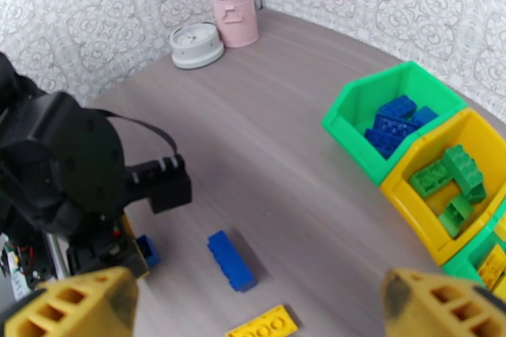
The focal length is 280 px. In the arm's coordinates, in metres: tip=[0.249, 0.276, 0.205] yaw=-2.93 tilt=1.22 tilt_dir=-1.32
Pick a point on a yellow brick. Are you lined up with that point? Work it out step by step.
Yellow brick: at (273, 325)
Spot straight below the gripper: (287, 331)
Offset right in the picture ≈ -0.014 m
Offset up in the picture ≈ 0.007 m
Picture right, in the arm's axes = (cos(yaw), sin(yaw)) = (cos(-2.93), sin(-2.93)) = (-0.978, -0.210)
Picture up, in the arm's axes = (-sin(yaw), cos(yaw)) = (0.210, -0.978)
Move = offset right × picture right + offset up × picture up = -0.014 × (-0.978, -0.210) + 0.007 × (0.210, -0.978) = (0.015, -0.004) m
Target = tip + move = (0.249, 0.276) + (0.015, -0.004) = (0.264, 0.272) m
Length of the move = √(0.015² + (-0.004)²) = 0.016 m
Lined up (within 0.02 m)? 0.016 < 0.02, so yes
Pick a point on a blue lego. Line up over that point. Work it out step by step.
Blue lego: at (241, 279)
Spot straight below the gripper: (287, 331)
Offset right in the picture ≈ -0.041 m
Offset up in the picture ≈ 0.053 m
Picture right, in the arm's axes = (cos(yaw), sin(yaw)) = (cos(-2.93), sin(-2.93)) = (-0.978, -0.210)
Picture up, in the arm's axes = (-sin(yaw), cos(yaw)) = (0.210, -0.978)
Move = offset right × picture right + offset up × picture up = -0.041 × (-0.978, -0.210) + 0.053 × (0.210, -0.978) = (0.051, -0.043) m
Target = tip + move = (0.249, 0.276) + (0.051, -0.043) = (0.300, 0.233) m
Length of the move = √(0.051² + (-0.043)²) = 0.067 m
Already lined up (within 0.02 m)? 0.067 ≥ 0.02, so no
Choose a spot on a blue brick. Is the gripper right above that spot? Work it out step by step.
Blue brick: at (402, 106)
Spot straight below the gripper: (287, 331)
Offset right in the picture ≈ 0.198 m
Offset up in the picture ≈ 0.287 m
Picture right, in the arm's axes = (cos(yaw), sin(yaw)) = (cos(-2.93), sin(-2.93)) = (-0.978, -0.210)
Picture up, in the arm's axes = (-sin(yaw), cos(yaw)) = (0.210, -0.978)
Move = offset right × picture right + offset up × picture up = 0.198 × (-0.978, -0.210) + 0.287 × (0.210, -0.978) = (-0.133, -0.322) m
Target = tip + move = (0.249, 0.276) + (-0.133, -0.322) = (0.116, -0.046) m
Length of the move = √((-0.133)² + (-0.322)²) = 0.348 m
Lined up (within 0.02 m)? 0.348 ≥ 0.02, so no
